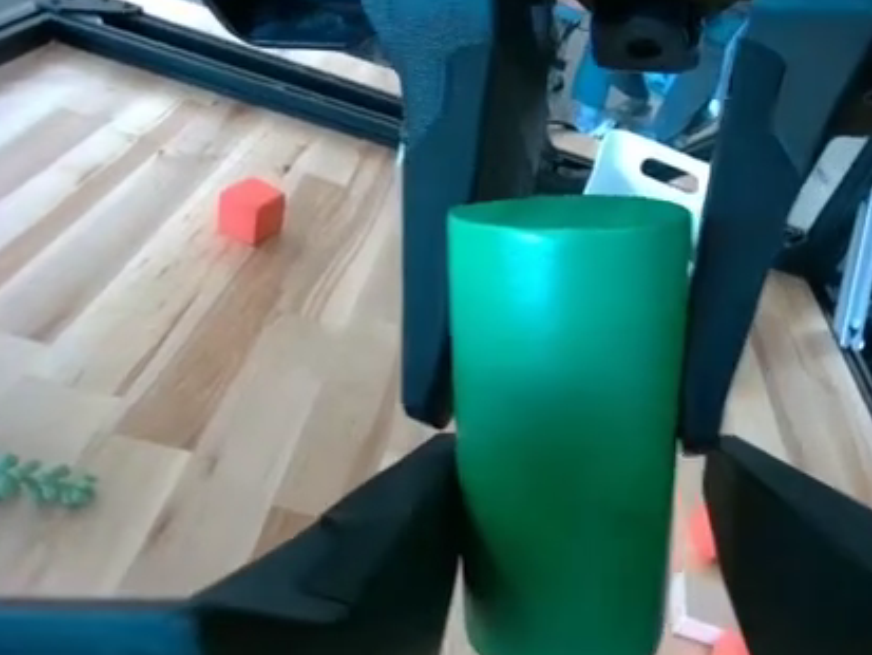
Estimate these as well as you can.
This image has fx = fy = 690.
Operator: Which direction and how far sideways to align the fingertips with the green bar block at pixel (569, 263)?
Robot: Left 0.6 cm.
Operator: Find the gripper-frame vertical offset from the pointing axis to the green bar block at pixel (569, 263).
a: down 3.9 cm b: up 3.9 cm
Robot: b
